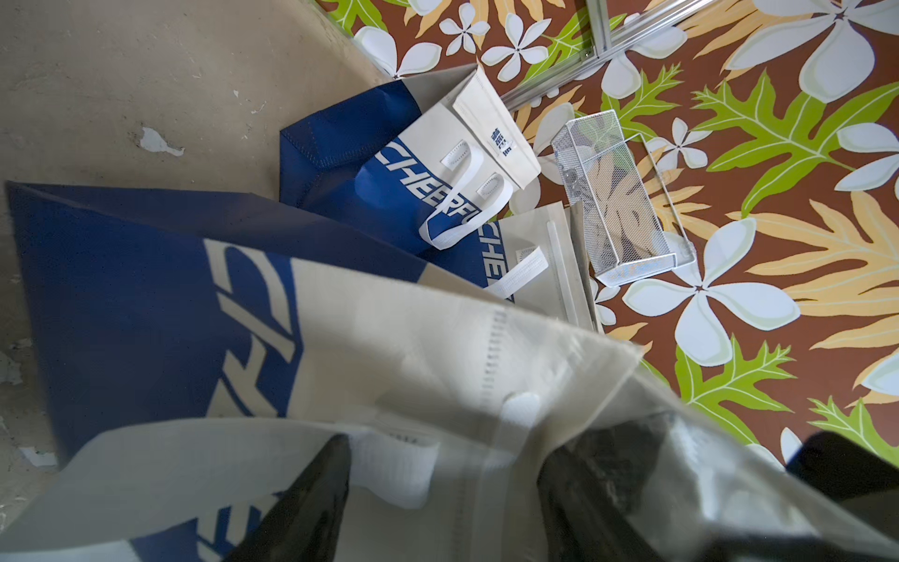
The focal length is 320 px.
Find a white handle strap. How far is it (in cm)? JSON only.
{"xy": [445, 240], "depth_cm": 41.7}
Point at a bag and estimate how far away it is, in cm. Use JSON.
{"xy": [407, 162], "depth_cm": 29.9}
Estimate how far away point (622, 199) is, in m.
0.623
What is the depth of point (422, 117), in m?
0.265
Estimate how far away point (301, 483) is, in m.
0.073
